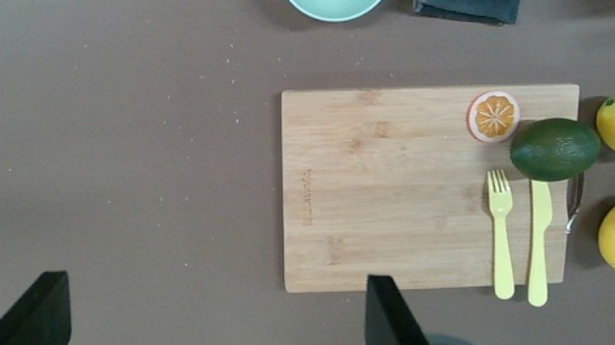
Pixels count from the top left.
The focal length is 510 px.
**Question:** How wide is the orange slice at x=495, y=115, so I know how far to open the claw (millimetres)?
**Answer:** 57 millimetres.

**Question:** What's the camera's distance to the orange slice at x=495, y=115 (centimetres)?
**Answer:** 54.8 centimetres.

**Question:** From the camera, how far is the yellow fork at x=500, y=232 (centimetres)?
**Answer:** 57.1 centimetres.

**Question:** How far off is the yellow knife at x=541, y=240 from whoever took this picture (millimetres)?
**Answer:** 573 millimetres.

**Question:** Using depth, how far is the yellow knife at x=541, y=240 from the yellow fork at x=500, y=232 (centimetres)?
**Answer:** 4.9 centimetres.

